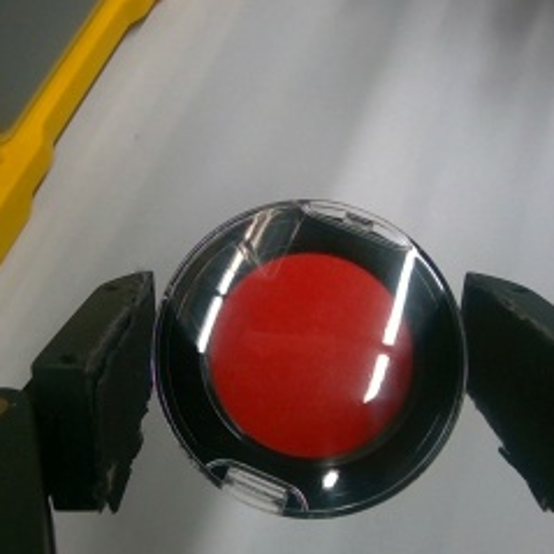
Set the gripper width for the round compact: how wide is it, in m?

0.053 meters.

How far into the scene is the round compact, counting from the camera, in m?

0.085 meters.

